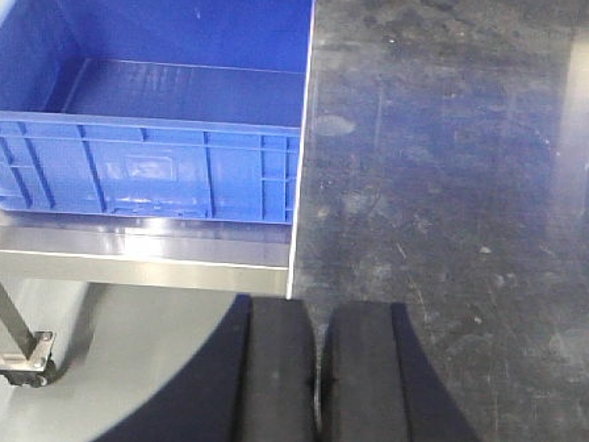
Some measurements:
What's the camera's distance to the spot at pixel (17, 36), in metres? 0.831 metres
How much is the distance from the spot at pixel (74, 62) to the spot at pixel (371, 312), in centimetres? 98.3 centimetres
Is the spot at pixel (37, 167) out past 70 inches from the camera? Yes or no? no
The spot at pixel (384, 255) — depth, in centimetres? 30.5 centimetres
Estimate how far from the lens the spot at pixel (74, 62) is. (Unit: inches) 39.1 inches
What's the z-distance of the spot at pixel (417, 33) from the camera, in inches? 16.2 inches
